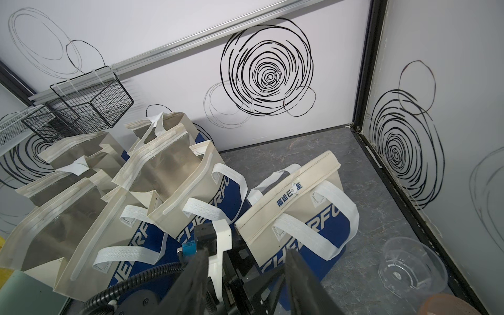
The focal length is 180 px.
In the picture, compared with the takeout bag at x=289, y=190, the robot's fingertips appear lower.
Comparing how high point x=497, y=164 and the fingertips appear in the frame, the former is higher.
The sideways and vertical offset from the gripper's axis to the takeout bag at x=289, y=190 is 63 mm to the right and 77 mm down.
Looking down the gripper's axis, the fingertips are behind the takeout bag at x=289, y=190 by 159 mm.
